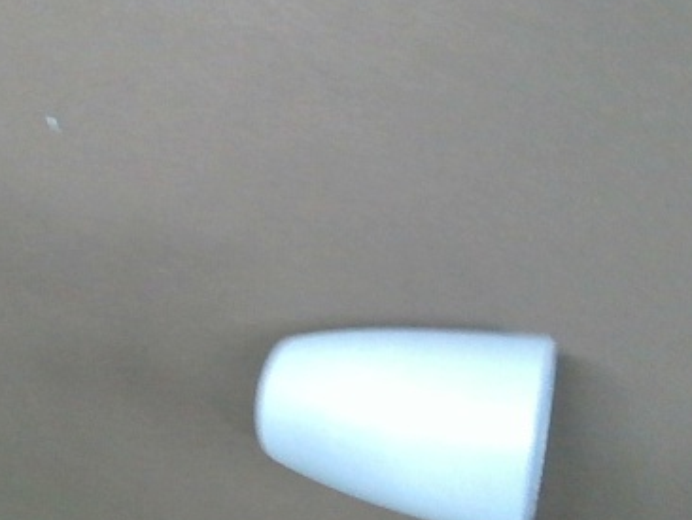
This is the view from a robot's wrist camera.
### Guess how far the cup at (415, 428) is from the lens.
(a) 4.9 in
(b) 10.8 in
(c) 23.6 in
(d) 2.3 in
(b)

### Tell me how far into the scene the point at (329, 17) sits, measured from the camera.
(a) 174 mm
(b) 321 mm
(b)

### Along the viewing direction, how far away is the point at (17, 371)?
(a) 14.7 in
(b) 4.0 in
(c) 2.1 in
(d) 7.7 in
(a)

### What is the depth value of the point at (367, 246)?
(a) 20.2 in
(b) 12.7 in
(b)

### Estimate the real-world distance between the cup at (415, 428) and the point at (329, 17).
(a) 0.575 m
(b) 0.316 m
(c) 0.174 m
(c)

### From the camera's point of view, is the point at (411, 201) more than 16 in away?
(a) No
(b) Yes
(a)

